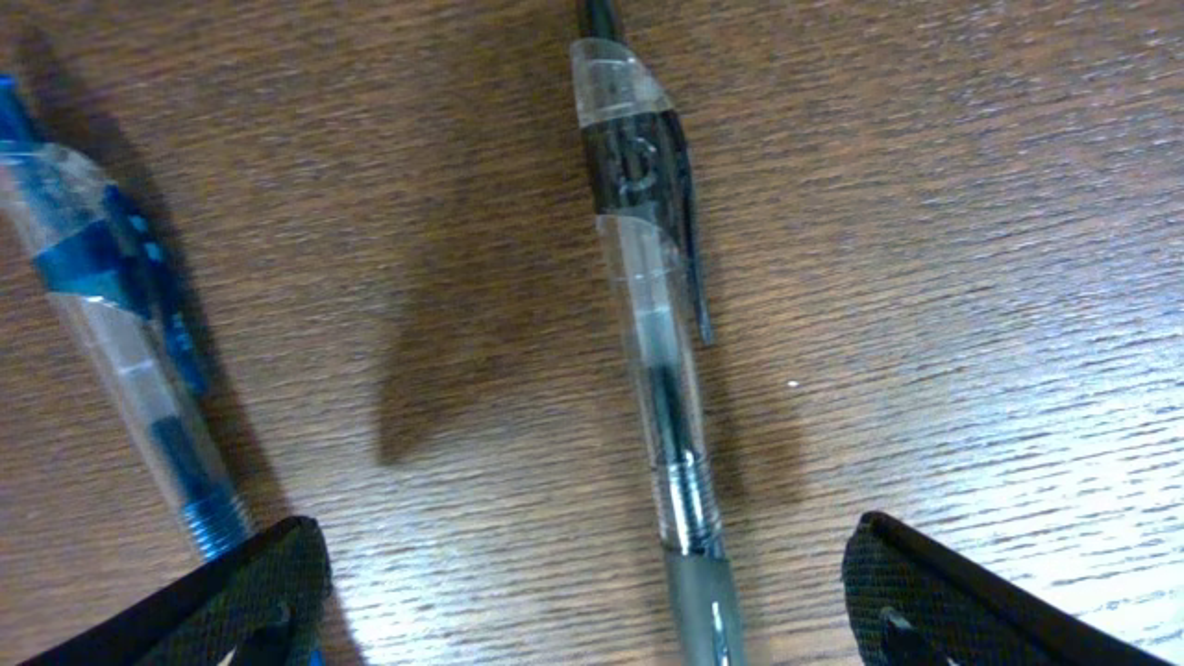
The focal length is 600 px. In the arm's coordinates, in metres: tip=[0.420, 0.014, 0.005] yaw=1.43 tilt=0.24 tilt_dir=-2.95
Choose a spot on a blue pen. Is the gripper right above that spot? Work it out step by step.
Blue pen: at (84, 230)
Spot straight below the gripper: (596, 499)
Offset right in the image: about -0.083 m
Offset up in the image: about 0.048 m
Image right, in the arm's axes = (cos(yaw), sin(yaw)) = (cos(1.43), sin(1.43)) = (0.140, 0.990)
Image up, in the arm's axes = (-sin(yaw), cos(yaw)) = (-0.990, 0.140)
Move = offset right * image right + offset up * image up = -0.083 * (0.140, 0.990) + 0.048 * (-0.990, 0.140) = (-0.059, -0.075) m
Target = tip + move = (0.420, 0.014) + (-0.059, -0.075) = (0.361, -0.061) m
Length of the move = sqrt((-0.059)^2 + (-0.075)^2) = 0.095 m
Lined up (within 0.02 m)? 0.095 >= 0.02, so no
